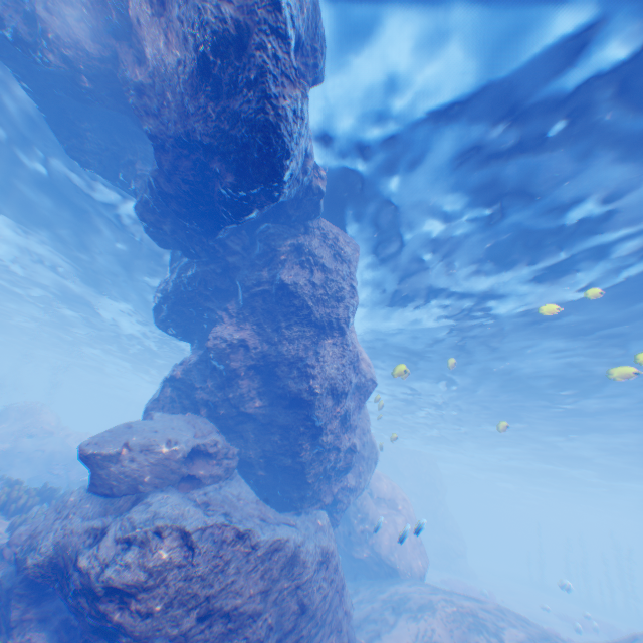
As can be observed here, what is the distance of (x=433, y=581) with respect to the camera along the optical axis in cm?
2714

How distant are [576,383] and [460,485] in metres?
65.8

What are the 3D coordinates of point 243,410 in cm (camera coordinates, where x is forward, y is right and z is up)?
(1043, -253, -288)

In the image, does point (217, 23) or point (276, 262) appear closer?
point (217, 23)

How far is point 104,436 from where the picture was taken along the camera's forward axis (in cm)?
784

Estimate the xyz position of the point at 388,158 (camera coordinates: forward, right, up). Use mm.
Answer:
(8992, 1869, 4566)

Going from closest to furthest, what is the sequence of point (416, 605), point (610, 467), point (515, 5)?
point (515, 5)
point (416, 605)
point (610, 467)

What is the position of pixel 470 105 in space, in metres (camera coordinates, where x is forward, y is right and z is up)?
(7.44, 3.45, 4.99)

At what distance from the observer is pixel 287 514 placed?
32.6 feet

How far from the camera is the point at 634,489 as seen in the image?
37469 millimetres

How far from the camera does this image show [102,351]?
36656mm

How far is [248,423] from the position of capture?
10.6m

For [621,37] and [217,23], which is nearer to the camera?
[217,23]

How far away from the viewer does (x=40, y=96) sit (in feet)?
27.1

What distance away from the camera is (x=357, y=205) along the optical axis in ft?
35.0

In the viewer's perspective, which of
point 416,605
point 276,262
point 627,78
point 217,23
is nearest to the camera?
point 217,23

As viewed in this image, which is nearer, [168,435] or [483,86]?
[483,86]

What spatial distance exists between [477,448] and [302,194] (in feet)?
125

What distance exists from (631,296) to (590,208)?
4922 mm

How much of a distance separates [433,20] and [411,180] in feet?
11.8

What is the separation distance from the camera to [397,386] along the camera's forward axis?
2495 cm

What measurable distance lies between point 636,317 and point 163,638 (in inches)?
682

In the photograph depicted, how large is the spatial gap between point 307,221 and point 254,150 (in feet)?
14.7
